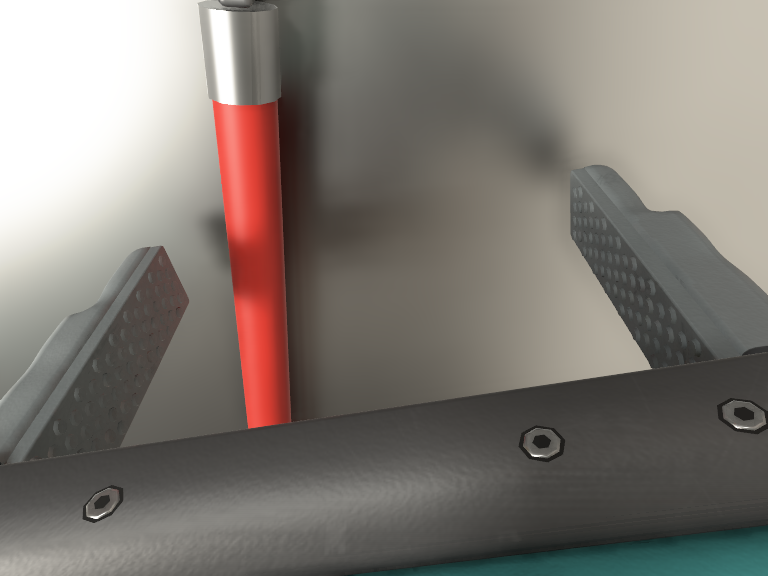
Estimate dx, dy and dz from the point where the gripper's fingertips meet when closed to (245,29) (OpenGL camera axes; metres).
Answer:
(-0.026, 0.044, 0.031)

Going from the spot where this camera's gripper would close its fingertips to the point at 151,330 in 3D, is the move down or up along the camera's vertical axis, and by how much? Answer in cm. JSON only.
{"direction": "down", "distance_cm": 2.4}

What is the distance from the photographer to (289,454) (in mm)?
64

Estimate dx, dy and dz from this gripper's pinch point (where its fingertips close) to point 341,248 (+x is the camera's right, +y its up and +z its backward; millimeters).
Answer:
(-9, -1, -20)

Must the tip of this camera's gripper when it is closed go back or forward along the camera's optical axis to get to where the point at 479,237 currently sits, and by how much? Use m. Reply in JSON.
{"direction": "forward", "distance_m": 0.019}

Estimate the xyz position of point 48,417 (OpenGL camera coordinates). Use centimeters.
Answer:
(-6.1, -2.4, -9.9)

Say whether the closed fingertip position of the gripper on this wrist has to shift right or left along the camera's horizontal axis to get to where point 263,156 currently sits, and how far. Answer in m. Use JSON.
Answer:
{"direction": "left", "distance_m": 0.026}

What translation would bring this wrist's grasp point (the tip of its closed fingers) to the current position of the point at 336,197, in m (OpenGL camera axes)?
(-0.009, 0.013, -0.011)

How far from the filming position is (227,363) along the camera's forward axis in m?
0.199

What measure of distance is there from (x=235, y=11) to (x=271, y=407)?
12.4 centimetres

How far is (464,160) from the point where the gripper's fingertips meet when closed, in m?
0.036

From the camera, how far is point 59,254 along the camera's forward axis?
0.172 metres

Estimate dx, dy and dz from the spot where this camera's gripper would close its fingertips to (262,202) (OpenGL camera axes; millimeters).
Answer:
(-28, 9, 6)

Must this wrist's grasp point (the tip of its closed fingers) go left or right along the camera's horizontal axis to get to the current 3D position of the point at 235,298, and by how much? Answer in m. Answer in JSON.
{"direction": "left", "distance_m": 0.040}

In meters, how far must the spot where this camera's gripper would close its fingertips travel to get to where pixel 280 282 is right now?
0.032

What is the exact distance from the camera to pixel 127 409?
0.398 ft

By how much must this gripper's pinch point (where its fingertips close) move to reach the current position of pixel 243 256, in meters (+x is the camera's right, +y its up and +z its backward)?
(-0.035, -0.005, -0.003)

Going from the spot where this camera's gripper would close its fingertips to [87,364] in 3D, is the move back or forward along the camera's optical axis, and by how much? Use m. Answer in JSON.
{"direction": "back", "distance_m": 0.040}
